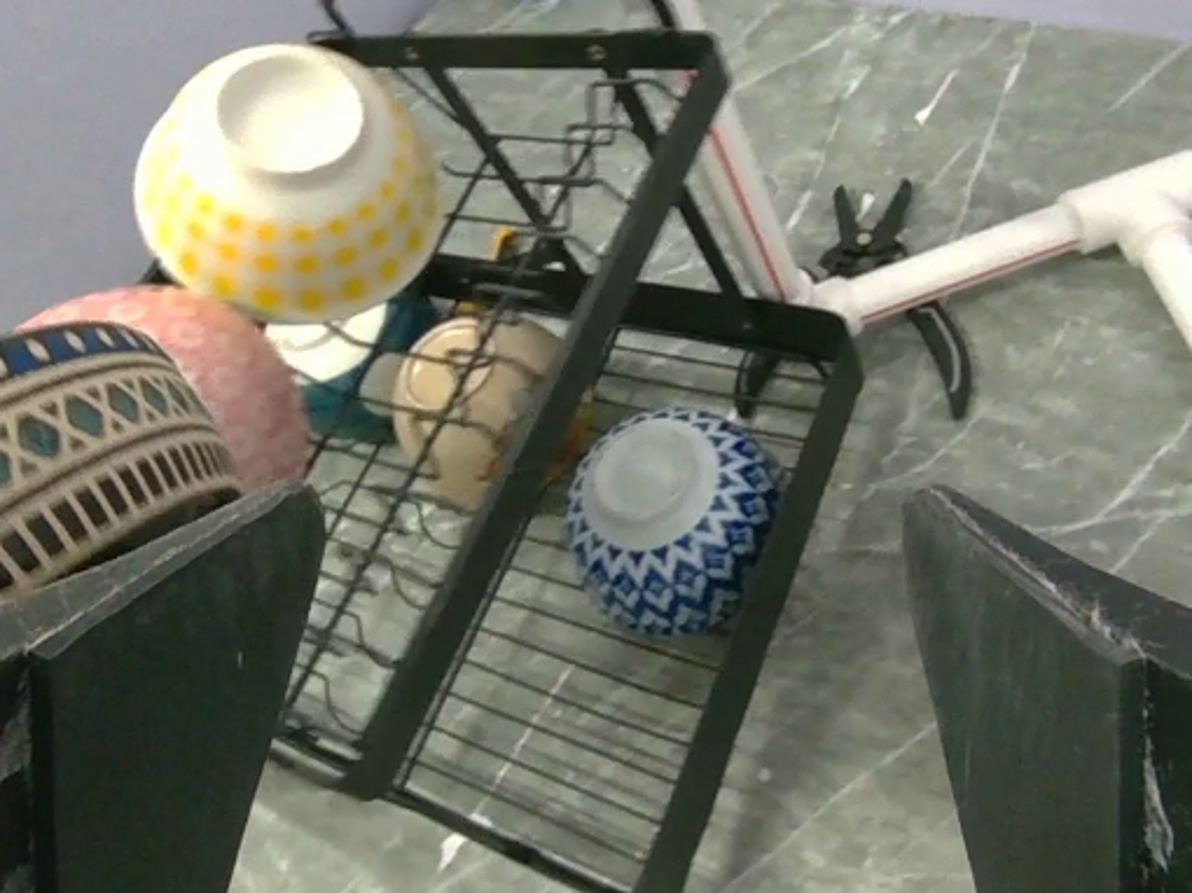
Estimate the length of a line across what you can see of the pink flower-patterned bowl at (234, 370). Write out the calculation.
Real size ≈ 9.0 cm
Edge pixels: (91, 292), (309, 445)
Size in the image = √((309 - 91)² + (445 - 292)²) = 266 px
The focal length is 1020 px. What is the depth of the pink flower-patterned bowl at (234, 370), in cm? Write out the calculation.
Depth = focal length · real size / size in the image = 1020 · 9.0 / 266 = 34.5 cm
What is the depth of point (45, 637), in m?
0.087
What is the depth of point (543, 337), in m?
0.560
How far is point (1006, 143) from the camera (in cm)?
60.2
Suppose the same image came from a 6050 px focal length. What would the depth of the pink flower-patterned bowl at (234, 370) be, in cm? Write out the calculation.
Depth = focal length · real size / size in the image = 6050 · 9.0 / 266 = 204.7 cm
